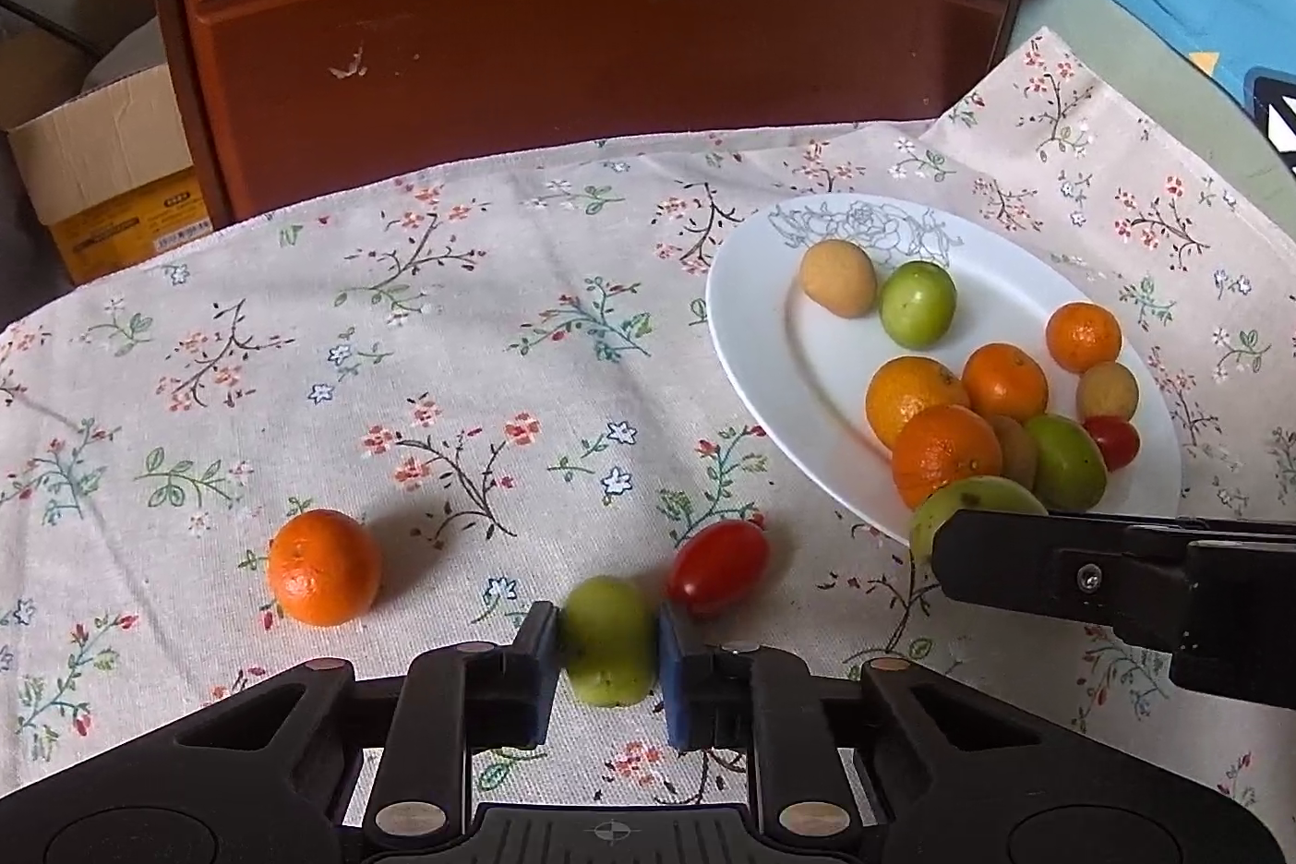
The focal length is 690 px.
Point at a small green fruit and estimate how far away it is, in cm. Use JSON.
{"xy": [604, 618], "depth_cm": 14.5}
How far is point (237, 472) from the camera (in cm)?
19.6
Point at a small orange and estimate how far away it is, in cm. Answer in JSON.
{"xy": [324, 567], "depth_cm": 15.4}
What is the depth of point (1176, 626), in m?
0.071
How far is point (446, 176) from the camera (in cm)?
28.5
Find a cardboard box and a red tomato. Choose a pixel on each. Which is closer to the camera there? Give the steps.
Cardboard box: at (106, 174), depth ≈ 30.4 cm
Red tomato: at (719, 567), depth ≈ 16.9 cm
Comparison: 16.9 < 30.4
Closer: red tomato
